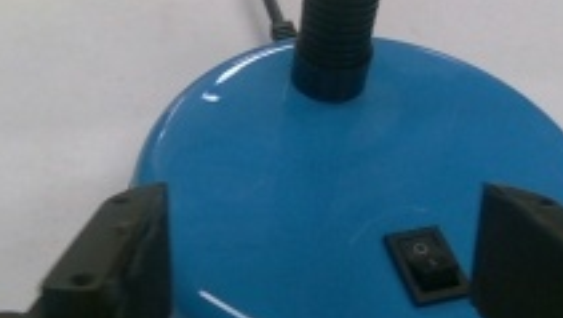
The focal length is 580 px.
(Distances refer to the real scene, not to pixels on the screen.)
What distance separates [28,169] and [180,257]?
77 mm

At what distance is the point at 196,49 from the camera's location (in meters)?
0.241

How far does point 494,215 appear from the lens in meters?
0.096

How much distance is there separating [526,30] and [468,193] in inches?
5.38

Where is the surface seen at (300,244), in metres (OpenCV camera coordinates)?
(0.005, 0.022, 0.145)

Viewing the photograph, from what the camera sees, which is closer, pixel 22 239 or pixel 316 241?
pixel 316 241

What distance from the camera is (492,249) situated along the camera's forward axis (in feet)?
0.316

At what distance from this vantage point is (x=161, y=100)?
217mm

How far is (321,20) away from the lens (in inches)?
6.69

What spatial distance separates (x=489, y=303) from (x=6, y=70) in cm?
19.9

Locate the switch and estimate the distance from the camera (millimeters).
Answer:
[428, 265], 141 millimeters

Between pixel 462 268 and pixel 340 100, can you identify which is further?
pixel 340 100

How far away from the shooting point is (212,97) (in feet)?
0.592

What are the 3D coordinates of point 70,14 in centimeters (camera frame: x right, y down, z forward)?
(-9.1, -6.1, 25.3)

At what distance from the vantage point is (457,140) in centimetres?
17.5

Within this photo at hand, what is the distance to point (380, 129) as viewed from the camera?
0.577 ft

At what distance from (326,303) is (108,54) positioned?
5.86 inches
